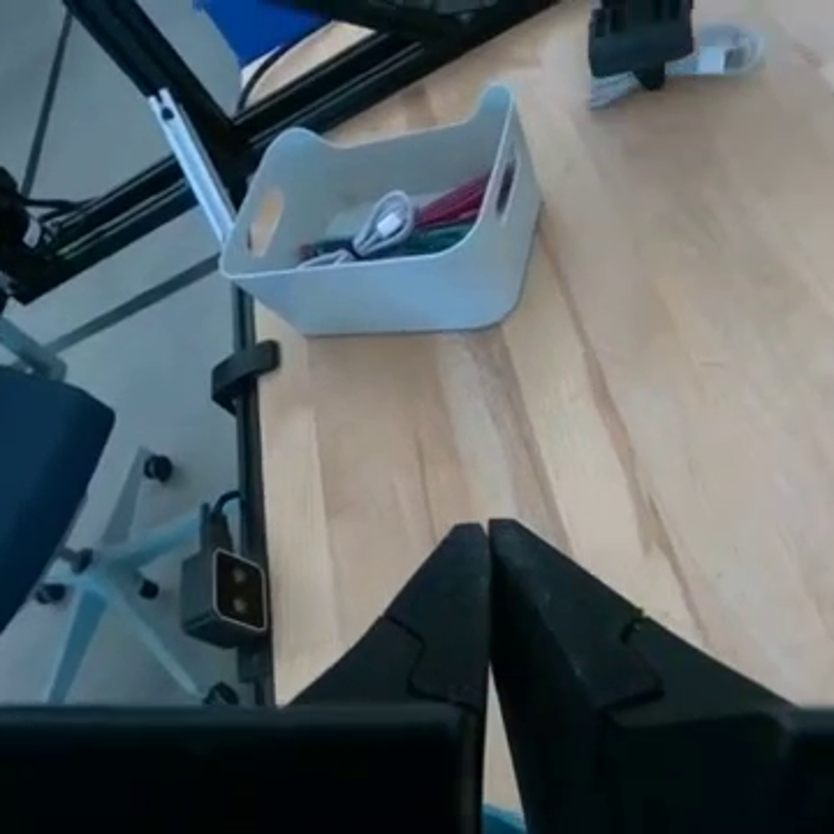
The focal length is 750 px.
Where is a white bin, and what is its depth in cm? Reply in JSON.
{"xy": [448, 290], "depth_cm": 45.0}
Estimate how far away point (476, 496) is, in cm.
42.7
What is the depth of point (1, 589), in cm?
107.8
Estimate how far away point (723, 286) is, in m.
0.417
